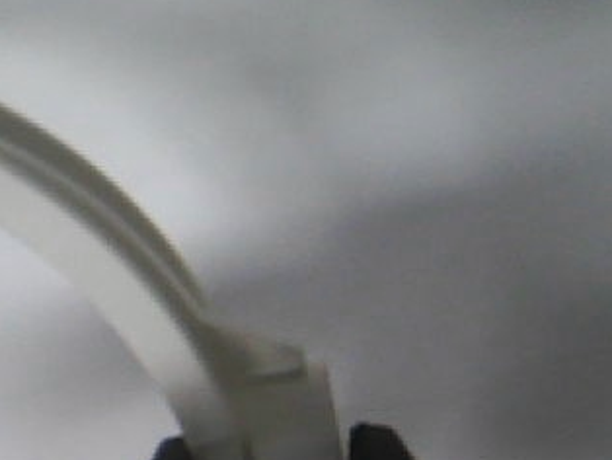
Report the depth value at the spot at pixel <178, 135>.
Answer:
0.168 m
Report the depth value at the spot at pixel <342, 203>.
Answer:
0.170 m
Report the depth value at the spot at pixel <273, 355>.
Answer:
0.116 m
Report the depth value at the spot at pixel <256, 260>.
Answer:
0.172 m
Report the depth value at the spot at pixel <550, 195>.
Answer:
0.169 m
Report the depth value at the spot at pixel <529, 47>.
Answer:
0.164 m
